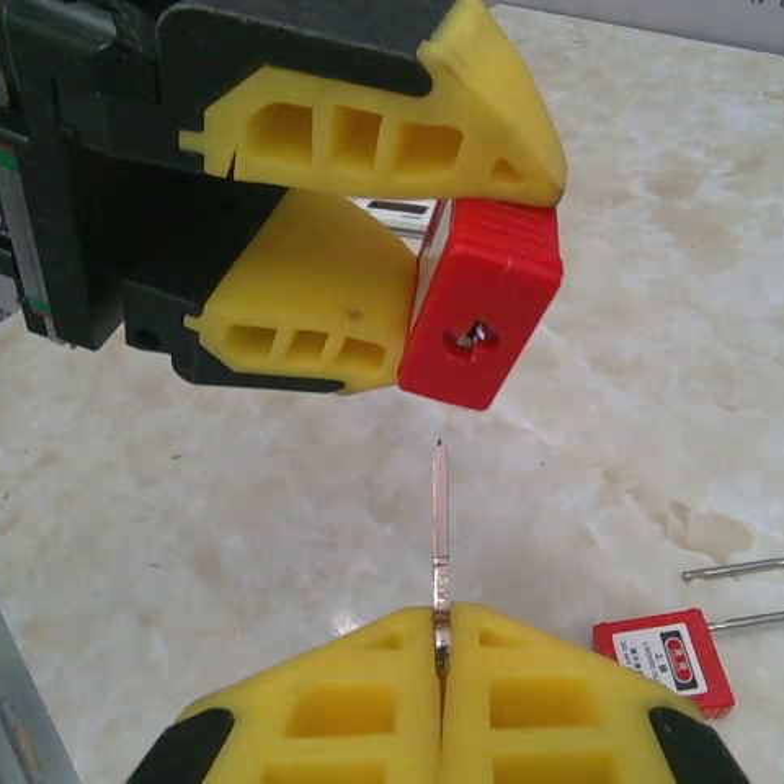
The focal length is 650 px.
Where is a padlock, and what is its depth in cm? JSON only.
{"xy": [481, 301], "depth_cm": 11.2}
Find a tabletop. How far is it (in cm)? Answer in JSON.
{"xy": [757, 247], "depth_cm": 41.0}
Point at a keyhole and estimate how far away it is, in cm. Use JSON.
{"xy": [474, 335], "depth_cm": 12.2}
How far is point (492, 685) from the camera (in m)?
0.070
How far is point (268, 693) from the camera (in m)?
0.067
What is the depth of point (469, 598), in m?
0.305
